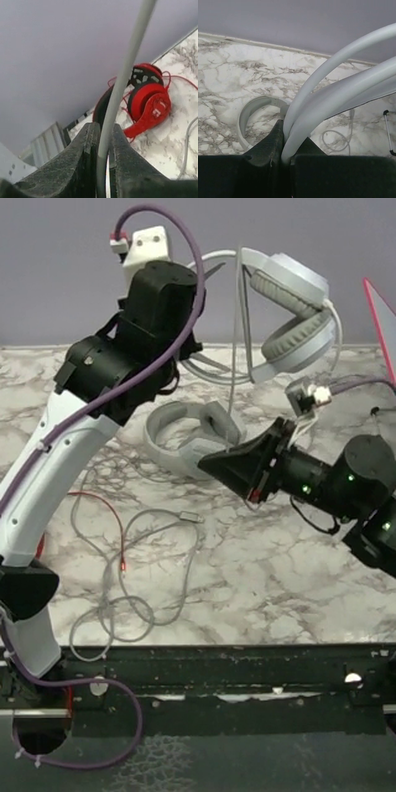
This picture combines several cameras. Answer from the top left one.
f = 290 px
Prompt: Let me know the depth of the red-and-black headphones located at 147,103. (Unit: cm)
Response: 54.8 cm

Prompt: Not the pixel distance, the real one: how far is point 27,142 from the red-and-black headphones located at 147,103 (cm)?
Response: 40.3 cm

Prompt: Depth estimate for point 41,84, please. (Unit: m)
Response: 0.737 m

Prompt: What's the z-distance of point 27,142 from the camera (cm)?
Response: 80.9 cm

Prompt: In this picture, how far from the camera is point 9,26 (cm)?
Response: 64.3 cm

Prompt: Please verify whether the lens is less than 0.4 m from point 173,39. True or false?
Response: False

